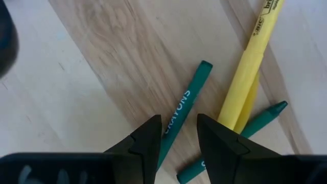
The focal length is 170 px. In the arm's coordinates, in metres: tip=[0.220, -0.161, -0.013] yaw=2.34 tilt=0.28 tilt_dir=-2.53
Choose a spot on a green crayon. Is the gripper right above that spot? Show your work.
Green crayon: pixel (185, 109)
Going straight down, the gripper lands at: (180, 122)
Gap right in the picture: about 0.003 m
Gap up in the picture: about 0.010 m
Picture right, in the arm's axes = (cos(yaw), sin(yaw)) = (cos(2.34), sin(2.34)) = (-0.696, 0.718)
Picture up, in the arm's axes = (-sin(yaw), cos(yaw)) = (-0.718, -0.696)
Move = gap right * picture right + gap up * picture up = 0.003 * (-0.696, 0.718) + 0.010 * (-0.718, -0.696) = (-0.009, -0.005) m
Goal = tip + move = (0.220, -0.161) + (-0.009, -0.005) = (0.211, -0.166) m
Distance to move = sqrt((-0.009)^2 + (-0.005)^2) = 0.010 m
Lined up (within 0.02 m)? 0.010 < 0.02, so yes
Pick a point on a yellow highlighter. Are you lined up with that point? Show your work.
Yellow highlighter: pixel (250, 67)
Going straight down, the gripper lands at: (180, 122)
Gap right in the picture: about 0.040 m
Gap up in the picture: about 0.035 m
Picture right, in the arm's axes = (cos(yaw), sin(yaw)) = (cos(2.34), sin(2.34)) = (-0.696, 0.718)
Picture up, in the arm's axes = (-sin(yaw), cos(yaw)) = (-0.718, -0.696)
Move = gap right * picture right + gap up * picture up = 0.040 * (-0.696, 0.718) + 0.035 * (-0.718, -0.696) = (-0.053, 0.004) m
Goal = tip + move = (0.220, -0.161) + (-0.053, 0.004) = (0.167, -0.157) m
Distance to move = sqrt((-0.053)^2 + 0.004^2) = 0.053 m
Lined up (within 0.02 m)? 0.053 >= 0.02, so no
